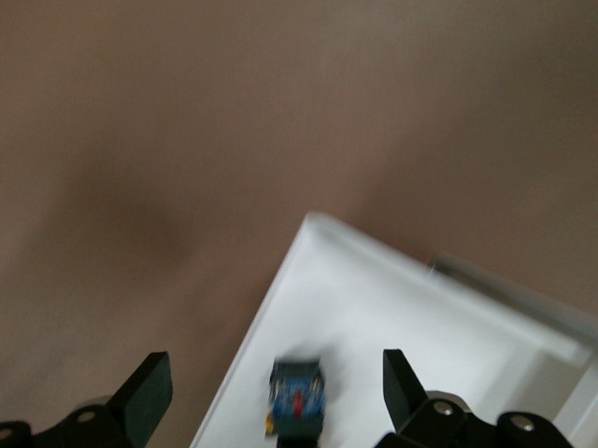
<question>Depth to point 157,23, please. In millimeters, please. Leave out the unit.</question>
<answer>361</answer>
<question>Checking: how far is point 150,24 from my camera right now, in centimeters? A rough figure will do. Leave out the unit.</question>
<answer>36</answer>
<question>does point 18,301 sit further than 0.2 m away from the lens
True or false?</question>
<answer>true</answer>
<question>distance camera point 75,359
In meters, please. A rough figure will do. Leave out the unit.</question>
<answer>0.41</answer>
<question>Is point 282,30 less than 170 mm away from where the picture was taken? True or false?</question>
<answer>false</answer>
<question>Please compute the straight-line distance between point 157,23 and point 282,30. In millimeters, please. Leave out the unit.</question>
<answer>126</answer>
